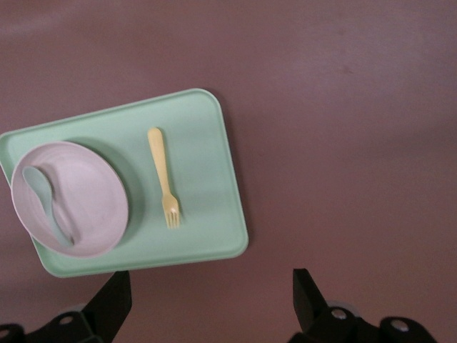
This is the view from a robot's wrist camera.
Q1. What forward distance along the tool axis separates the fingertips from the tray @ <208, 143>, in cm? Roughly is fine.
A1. 25 cm.

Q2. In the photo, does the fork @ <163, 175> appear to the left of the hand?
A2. Yes.

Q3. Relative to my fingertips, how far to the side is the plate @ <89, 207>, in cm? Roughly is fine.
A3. Left 22 cm.

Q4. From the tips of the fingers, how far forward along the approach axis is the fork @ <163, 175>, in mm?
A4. 268 mm.

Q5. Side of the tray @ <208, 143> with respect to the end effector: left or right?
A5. Left.

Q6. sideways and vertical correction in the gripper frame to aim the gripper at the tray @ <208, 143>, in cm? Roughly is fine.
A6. Left 2 cm and up 7 cm.

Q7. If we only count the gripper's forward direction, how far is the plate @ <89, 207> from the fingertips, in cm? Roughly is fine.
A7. 29 cm.

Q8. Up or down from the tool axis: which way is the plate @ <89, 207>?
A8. Down.

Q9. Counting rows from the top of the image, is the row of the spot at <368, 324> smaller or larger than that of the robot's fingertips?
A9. Larger.

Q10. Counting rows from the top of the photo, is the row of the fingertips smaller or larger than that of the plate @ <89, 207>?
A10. Larger.

